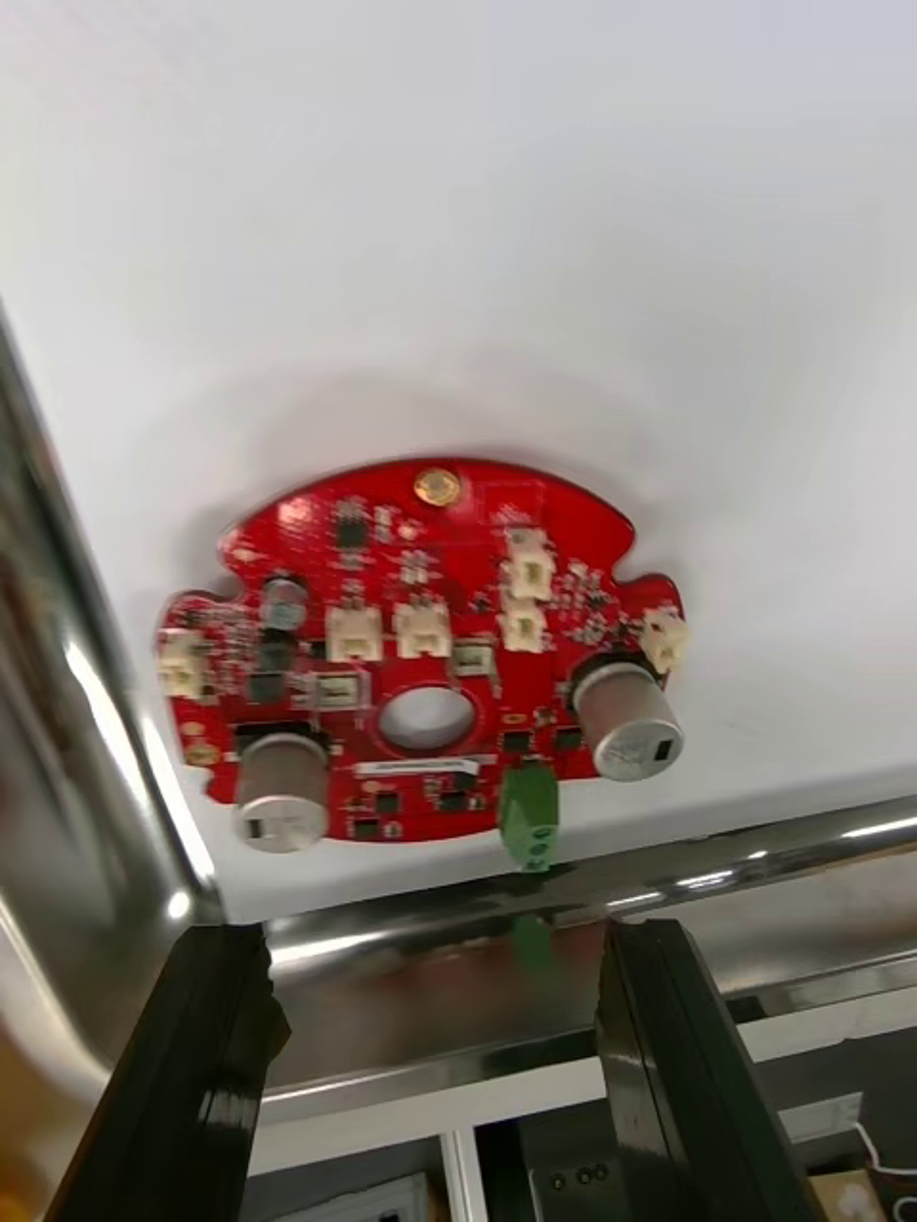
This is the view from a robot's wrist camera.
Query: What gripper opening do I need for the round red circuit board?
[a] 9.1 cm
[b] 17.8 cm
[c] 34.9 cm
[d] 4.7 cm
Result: [a]
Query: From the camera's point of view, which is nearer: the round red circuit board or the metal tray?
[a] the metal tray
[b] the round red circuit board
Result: [b]
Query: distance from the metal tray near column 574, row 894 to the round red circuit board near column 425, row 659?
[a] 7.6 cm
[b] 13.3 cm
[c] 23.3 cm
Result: [a]
